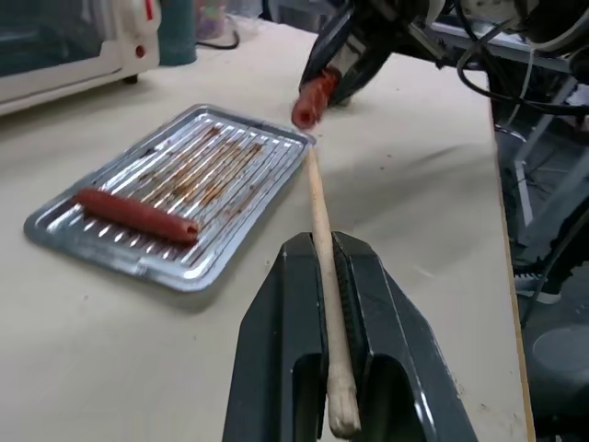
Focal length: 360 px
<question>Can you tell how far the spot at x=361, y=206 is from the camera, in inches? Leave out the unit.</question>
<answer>11.8</answer>
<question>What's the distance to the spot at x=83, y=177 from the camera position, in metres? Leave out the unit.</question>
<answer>0.268</answer>
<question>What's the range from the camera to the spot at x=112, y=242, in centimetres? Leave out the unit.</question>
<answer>22.6</answer>
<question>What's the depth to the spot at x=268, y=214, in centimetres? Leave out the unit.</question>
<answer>27.6</answer>
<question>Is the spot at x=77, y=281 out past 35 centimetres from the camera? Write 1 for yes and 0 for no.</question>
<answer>0</answer>
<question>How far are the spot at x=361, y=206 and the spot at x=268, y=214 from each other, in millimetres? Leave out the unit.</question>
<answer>79</answer>
